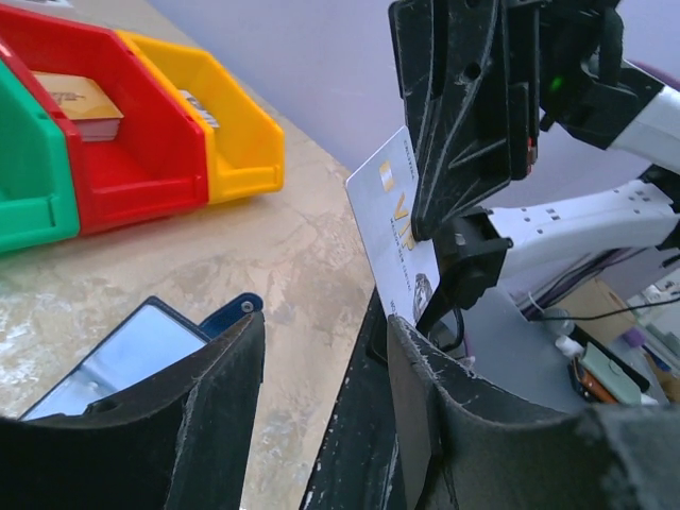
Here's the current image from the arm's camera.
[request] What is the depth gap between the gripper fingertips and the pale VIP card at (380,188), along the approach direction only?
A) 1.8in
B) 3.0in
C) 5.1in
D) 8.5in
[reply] A
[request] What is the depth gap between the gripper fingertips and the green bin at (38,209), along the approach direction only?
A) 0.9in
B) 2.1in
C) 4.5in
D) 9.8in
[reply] C
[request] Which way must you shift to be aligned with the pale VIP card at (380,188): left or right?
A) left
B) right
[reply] B
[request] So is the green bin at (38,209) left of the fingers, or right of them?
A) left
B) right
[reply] A
